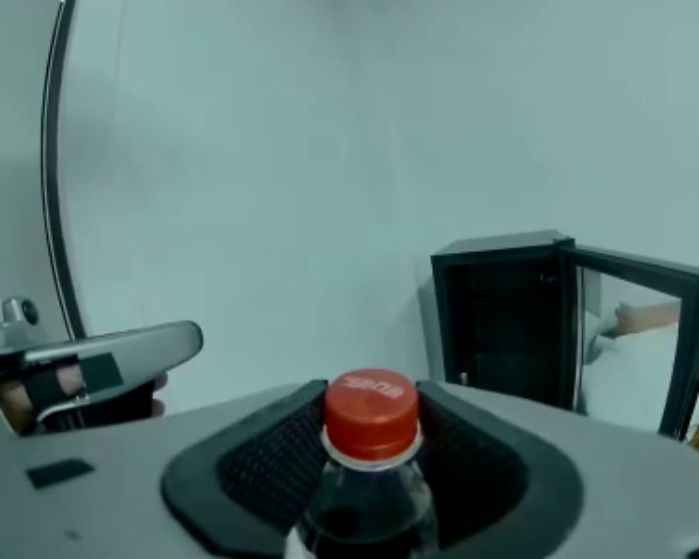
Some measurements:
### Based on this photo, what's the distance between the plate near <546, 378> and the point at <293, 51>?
Not in frame.

### Depth estimate for the fridge near <502, 317>, please.
926 millimetres.

